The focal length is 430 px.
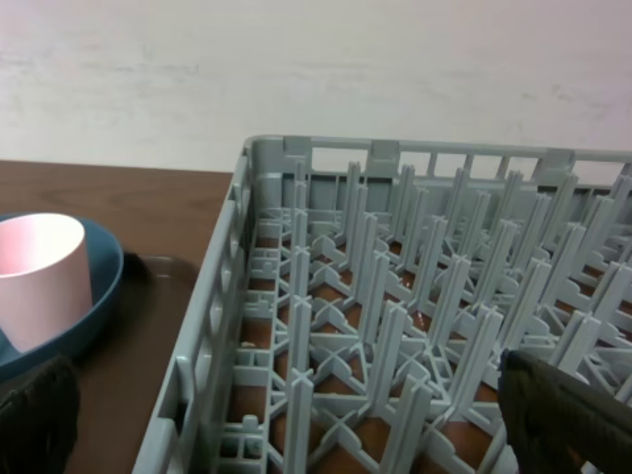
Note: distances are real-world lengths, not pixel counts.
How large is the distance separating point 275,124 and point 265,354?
352 mm

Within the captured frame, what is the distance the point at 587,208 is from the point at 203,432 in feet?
1.430

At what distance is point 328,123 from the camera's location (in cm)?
56.7

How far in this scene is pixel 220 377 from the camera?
0.254 m

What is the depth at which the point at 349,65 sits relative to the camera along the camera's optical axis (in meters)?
0.531

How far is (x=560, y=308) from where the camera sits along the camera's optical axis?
15.58 inches

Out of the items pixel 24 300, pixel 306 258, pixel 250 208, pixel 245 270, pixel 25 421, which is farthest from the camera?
pixel 250 208

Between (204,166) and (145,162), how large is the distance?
8.7 centimetres

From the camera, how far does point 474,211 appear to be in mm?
407

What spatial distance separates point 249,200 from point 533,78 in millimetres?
391

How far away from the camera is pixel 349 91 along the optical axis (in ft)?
1.792

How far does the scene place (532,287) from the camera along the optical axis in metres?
0.306

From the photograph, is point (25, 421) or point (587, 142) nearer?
point (25, 421)

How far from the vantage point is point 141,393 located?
0.926ft

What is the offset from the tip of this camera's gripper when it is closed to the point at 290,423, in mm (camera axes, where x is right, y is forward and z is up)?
(-5, 122, -60)

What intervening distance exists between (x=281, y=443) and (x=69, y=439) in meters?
0.183

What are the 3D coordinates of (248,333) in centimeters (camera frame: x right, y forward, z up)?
(-5.5, 34.0, -7.7)

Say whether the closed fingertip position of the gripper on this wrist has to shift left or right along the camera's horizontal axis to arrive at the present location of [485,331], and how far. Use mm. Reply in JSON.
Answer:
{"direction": "right", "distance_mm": 106}

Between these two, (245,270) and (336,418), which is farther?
(245,270)

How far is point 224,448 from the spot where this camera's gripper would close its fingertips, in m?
0.179

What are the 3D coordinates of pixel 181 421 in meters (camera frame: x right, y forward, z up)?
(-0.060, 0.184, -0.082)

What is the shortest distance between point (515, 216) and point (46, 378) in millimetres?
433

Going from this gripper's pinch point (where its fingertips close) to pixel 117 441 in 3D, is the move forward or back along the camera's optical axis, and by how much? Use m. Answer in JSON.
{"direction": "forward", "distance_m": 0.155}

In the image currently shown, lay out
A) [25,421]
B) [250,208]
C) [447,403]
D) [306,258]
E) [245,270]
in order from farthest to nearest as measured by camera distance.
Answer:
[250,208] → [245,270] → [306,258] → [447,403] → [25,421]

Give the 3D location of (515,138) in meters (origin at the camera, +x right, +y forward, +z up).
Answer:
(0.258, 0.577, 0.128)

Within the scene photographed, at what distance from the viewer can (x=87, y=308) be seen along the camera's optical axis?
29.3cm

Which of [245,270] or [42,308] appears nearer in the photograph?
[42,308]
